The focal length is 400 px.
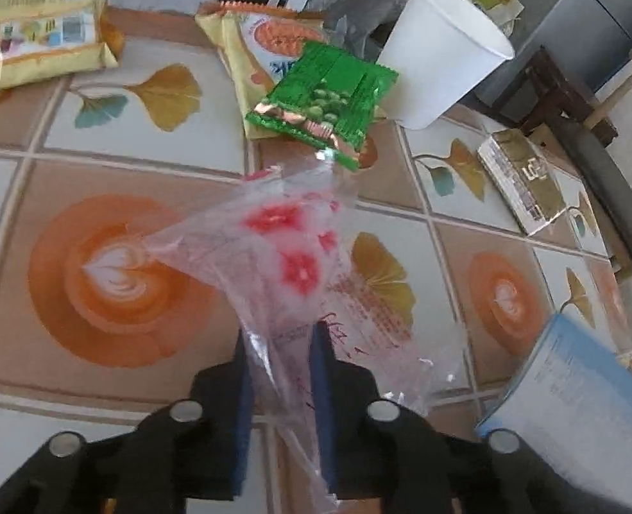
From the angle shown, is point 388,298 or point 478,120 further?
point 478,120

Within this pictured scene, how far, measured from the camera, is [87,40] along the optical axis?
0.469 feet

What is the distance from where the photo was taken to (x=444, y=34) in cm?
18.5

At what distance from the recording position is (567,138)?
2.213ft

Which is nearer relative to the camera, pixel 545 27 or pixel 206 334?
pixel 206 334

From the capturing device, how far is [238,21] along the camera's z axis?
186mm

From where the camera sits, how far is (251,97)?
0.558 feet

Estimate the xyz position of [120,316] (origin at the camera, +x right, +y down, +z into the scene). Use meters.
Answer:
(-0.062, 0.020, 0.115)

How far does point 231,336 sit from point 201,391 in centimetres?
4.3

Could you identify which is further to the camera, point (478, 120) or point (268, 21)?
point (478, 120)

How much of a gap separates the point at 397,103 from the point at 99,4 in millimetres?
185

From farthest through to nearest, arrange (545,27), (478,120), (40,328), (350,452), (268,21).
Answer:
(545,27)
(478,120)
(268,21)
(40,328)
(350,452)

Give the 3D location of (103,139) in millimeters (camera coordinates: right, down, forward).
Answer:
(-89, -49, 144)

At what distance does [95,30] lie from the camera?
0.15 metres

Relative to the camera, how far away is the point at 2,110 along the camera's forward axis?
12.6 centimetres

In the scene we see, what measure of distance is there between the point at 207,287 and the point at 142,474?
3.21 inches

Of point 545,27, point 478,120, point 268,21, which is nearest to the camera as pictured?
point 268,21

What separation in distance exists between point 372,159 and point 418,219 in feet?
0.14

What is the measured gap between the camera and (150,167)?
0.15m

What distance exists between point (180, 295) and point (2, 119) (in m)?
0.12

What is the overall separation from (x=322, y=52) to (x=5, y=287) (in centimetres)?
17.4

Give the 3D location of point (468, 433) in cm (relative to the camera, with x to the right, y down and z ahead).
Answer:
(6.7, 7.6, 15.1)

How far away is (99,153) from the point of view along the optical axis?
0.14m
